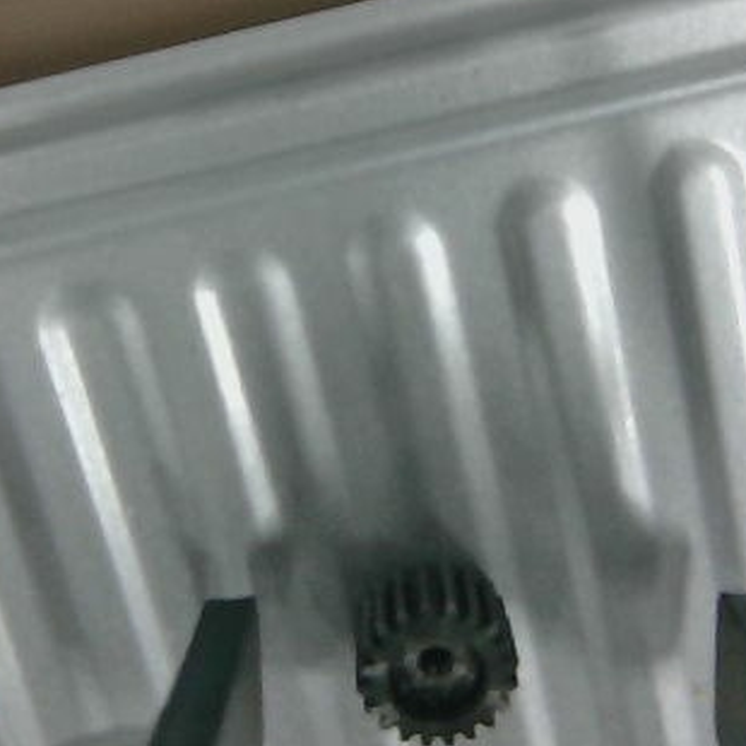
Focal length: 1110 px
1. Moving sideways, through which edge could the ribbed metal tray @ <655, 273> leave the frame only after the longer trip: left or right?
left
2. Which side should I shove the ribbed metal tray @ <655, 273> from, right or left, so it slides out of the frame across the more distant side edge?
right
